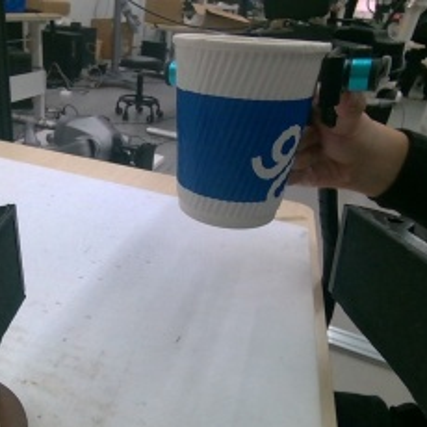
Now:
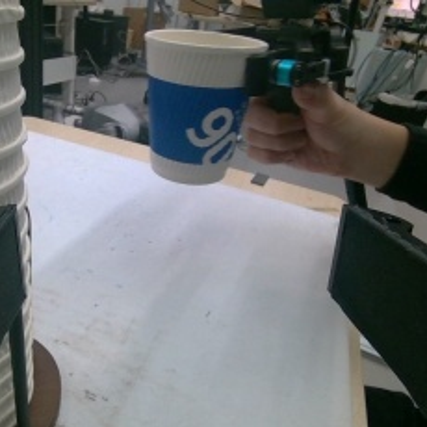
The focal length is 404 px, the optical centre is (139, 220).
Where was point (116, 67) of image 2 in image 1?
[86, 79]
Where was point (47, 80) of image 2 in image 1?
[15, 96]
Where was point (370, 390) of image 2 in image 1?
[343, 398]
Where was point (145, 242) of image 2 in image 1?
[114, 267]
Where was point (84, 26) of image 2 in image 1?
[52, 40]
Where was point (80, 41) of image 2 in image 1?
[49, 55]
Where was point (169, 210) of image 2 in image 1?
[138, 231]
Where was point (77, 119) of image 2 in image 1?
[49, 134]
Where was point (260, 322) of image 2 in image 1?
[230, 343]
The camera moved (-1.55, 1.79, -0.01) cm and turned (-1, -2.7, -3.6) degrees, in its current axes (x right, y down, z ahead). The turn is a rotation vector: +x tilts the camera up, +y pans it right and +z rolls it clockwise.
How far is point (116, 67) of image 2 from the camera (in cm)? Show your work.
In image 1: (86, 79)
Lens distortion: small
With the camera's turn undone = (86, 79) rotated by (1, 2.7, 3.6) degrees = (114, 69)
Disparity in x = 114 − 116 = -2 px, too small to triangulate
Depth ≈ 390.9 cm
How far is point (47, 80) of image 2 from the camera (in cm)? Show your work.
In image 1: (15, 96)
Lens distortion: small
With the camera's turn undone = (15, 96) rotated by (1, 2.7, 3.6) degrees = (43, 83)
Disparity in x = 43 − 47 = -4 px, too small to triangulate
Depth ≈ 249.5 cm
